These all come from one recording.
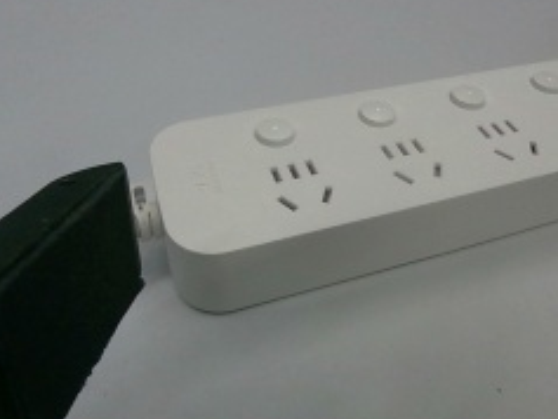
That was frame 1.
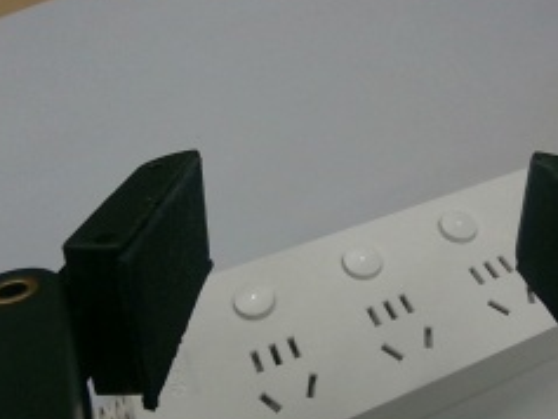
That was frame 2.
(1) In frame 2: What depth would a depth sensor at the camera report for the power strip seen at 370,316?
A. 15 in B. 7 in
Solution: B. 7 in
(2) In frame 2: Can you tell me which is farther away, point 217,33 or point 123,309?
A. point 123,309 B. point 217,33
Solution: B. point 217,33
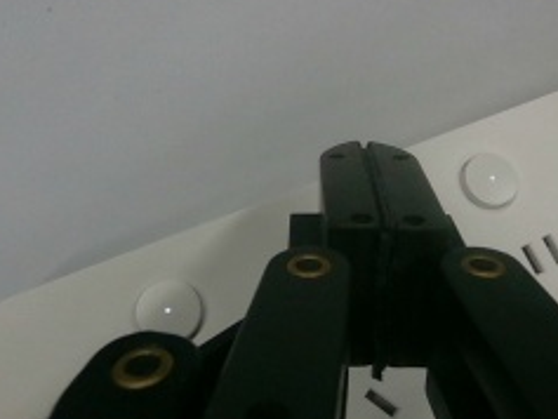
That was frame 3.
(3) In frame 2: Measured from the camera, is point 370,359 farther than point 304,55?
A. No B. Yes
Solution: A. No
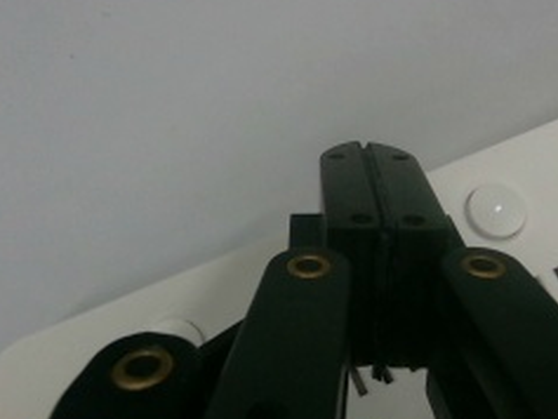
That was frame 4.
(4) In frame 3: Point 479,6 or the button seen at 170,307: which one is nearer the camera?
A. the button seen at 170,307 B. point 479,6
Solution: A. the button seen at 170,307
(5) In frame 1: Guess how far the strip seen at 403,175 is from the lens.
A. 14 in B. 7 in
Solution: B. 7 in
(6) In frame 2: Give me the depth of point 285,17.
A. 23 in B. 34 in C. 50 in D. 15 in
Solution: D. 15 in
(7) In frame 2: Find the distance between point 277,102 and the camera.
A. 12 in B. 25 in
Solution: A. 12 in
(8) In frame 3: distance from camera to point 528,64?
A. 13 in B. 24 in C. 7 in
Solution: C. 7 in
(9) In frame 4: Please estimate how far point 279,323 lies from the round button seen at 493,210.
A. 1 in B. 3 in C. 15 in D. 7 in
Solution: B. 3 in
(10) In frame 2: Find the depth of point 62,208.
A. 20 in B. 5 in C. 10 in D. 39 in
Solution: C. 10 in
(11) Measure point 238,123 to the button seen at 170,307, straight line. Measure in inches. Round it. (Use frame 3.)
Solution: 3 in
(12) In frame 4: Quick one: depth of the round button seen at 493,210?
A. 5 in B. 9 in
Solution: A. 5 in
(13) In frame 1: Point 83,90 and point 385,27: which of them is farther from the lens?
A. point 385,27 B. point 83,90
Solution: A. point 385,27
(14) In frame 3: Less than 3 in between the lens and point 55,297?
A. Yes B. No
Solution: B. No
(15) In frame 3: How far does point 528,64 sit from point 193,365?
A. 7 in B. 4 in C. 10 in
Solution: A. 7 in
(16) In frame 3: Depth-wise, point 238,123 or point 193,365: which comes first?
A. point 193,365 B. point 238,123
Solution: A. point 193,365
